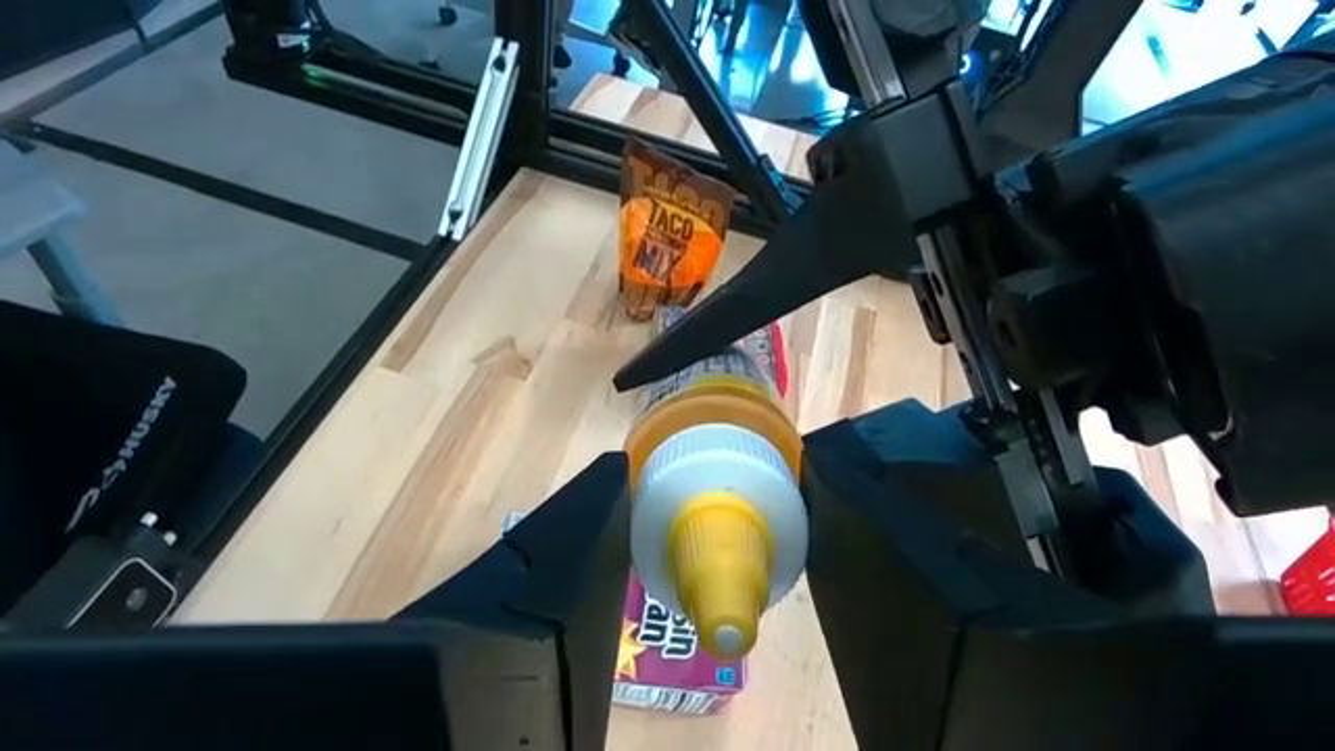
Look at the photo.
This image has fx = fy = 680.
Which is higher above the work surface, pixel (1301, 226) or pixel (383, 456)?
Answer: Pixel (1301, 226).
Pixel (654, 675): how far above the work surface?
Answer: 4.1cm.
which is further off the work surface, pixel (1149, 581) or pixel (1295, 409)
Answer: Pixel (1295, 409).
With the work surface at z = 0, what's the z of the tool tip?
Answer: 26.1cm.
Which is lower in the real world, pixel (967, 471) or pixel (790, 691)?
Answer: Pixel (790, 691).
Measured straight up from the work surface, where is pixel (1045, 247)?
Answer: 28.3cm.
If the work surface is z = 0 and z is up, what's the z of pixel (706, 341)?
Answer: 24.3cm.
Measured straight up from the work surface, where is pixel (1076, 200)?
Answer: 29.2cm.
